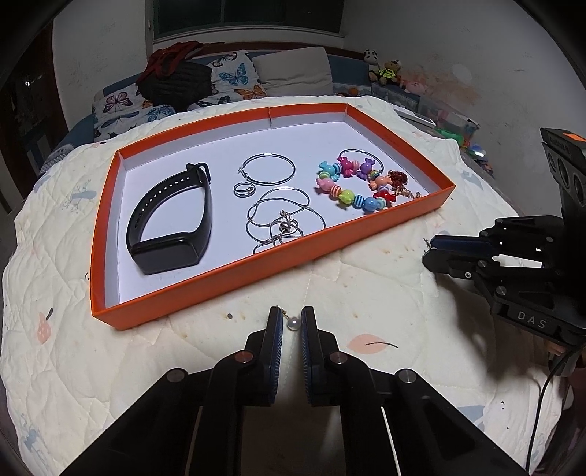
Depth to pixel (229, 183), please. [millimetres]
I'd say 176 millimetres.
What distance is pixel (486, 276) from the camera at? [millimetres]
Estimated at 102 millimetres.
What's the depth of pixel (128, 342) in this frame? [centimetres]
It's about 10.1 centimetres away.
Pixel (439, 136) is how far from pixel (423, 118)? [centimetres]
That's roughly 7.8 centimetres.
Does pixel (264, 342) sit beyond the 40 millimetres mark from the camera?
Yes
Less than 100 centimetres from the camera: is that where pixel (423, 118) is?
Yes
